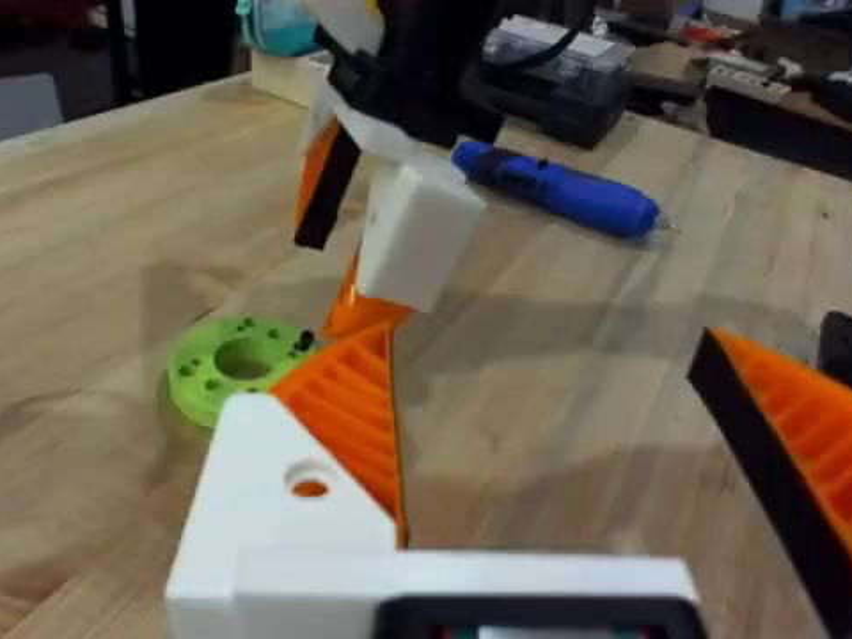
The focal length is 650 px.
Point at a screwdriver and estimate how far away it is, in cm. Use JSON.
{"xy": [604, 205], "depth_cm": 59.8}
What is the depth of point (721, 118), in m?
1.550
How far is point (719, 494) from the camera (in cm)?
37.7
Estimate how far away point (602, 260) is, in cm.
57.9
